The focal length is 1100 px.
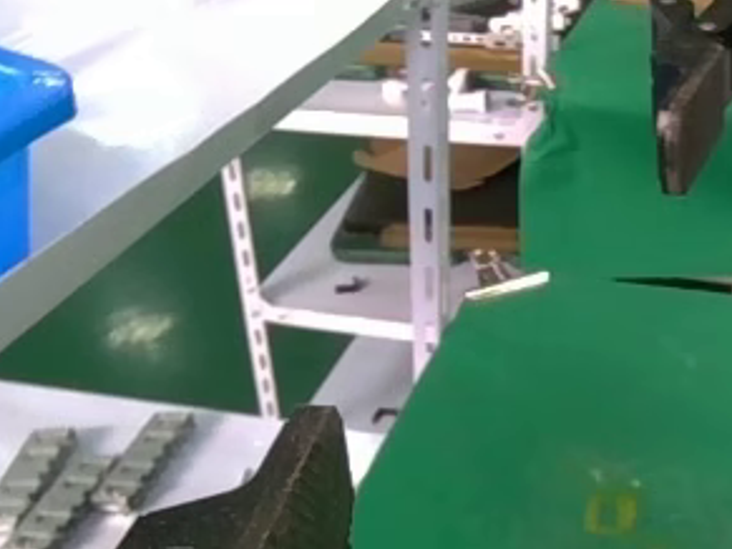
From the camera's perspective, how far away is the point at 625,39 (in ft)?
5.04

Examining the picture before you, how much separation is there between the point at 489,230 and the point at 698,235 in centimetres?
50.2

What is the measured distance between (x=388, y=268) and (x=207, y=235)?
94.1 cm

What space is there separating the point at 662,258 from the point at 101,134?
1.01 m

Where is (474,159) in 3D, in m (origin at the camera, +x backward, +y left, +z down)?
(-1.867, -0.186, -0.191)

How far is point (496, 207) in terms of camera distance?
6.131 feet

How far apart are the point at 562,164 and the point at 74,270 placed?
3.341 ft

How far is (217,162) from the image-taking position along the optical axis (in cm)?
51.0

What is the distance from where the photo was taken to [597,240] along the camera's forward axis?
1.40m

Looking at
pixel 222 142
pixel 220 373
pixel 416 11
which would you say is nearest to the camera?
pixel 222 142

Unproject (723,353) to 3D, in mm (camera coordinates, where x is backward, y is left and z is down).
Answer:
(-815, -275, 60)

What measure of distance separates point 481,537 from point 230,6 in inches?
13.15

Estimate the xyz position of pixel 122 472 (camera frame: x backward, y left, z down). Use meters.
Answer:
(-0.928, 0.188, 0.160)

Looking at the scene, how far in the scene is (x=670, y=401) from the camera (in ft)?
2.51

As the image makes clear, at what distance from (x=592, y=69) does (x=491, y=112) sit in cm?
14.9

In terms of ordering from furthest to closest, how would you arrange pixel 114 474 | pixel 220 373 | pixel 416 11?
pixel 220 373, pixel 114 474, pixel 416 11

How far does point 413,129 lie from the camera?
2.650ft

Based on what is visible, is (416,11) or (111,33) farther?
(416,11)

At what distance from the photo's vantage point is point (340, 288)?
1873mm

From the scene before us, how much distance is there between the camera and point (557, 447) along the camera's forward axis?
2.413ft

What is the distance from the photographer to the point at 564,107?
135.2cm

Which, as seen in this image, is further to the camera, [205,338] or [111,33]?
[205,338]
